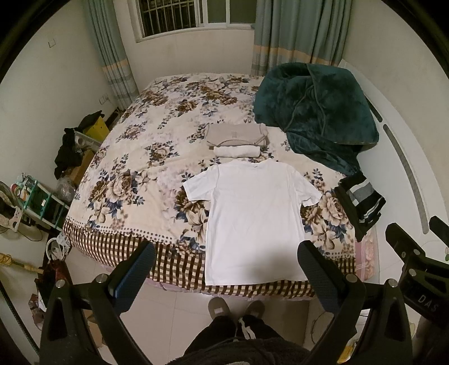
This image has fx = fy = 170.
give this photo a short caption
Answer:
white garment laid out on a bed
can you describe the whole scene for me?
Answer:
it's a bedroom seen from above, with a white short-sleeved garment spread flat on a flowery bedspread. a dark green bundle of fabric sits near the top right of the bed, and there's a window with curtains behind it. black gripper parts show at the bottom and right edges, and someone's feet are visible by the foot of the bed.
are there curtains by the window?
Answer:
yes, there are curtains hanging on both sides of the window.
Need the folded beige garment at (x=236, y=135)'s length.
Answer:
30.7cm
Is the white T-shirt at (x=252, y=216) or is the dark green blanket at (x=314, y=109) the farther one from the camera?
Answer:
the dark green blanket
